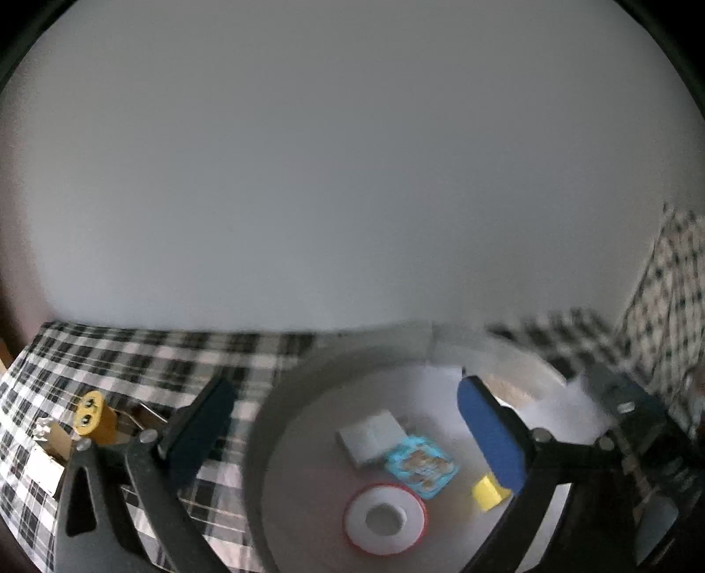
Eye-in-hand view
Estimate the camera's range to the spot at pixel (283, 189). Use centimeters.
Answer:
25.1cm
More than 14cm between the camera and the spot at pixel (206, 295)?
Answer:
Yes
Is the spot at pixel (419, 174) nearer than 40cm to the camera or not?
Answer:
Yes
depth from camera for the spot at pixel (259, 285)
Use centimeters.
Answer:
30.6cm
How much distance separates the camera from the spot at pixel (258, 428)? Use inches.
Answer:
6.0in
